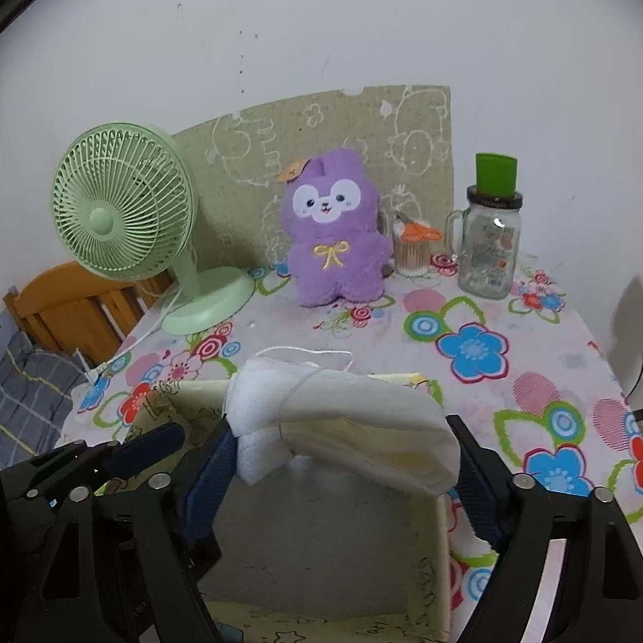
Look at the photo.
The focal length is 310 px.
the purple plush toy at pixel (339, 253), width
11.9 centimetres
Give me the depth of the green fan at pixel (124, 202).
24.4 centimetres
